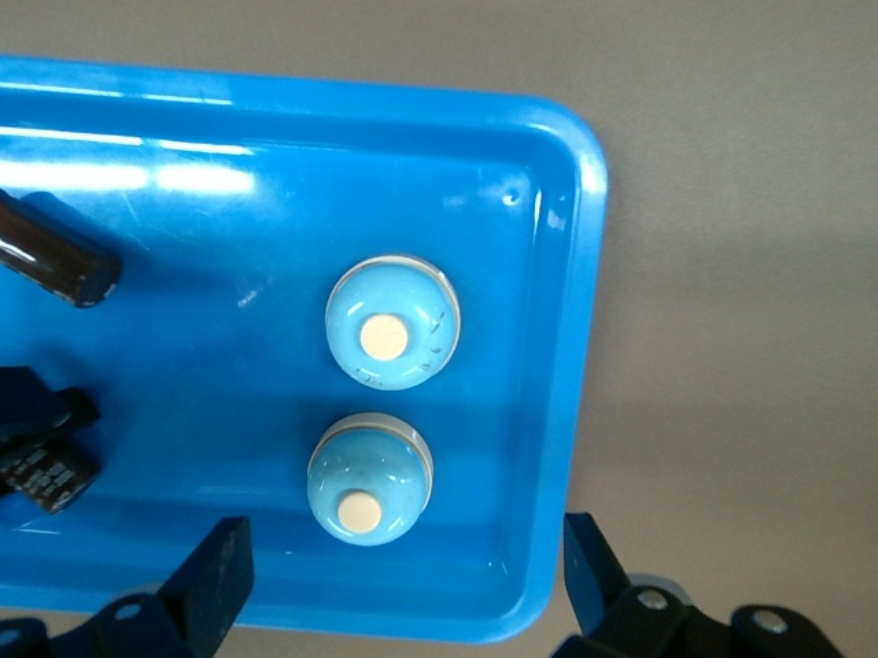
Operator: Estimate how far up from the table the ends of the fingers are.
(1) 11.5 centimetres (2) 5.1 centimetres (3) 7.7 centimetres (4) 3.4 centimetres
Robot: (1) 11.5 centimetres
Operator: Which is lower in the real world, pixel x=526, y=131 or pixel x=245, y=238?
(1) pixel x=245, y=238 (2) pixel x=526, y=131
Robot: (1) pixel x=245, y=238
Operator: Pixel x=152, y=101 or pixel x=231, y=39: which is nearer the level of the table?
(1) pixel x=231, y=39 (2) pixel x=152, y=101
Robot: (1) pixel x=231, y=39
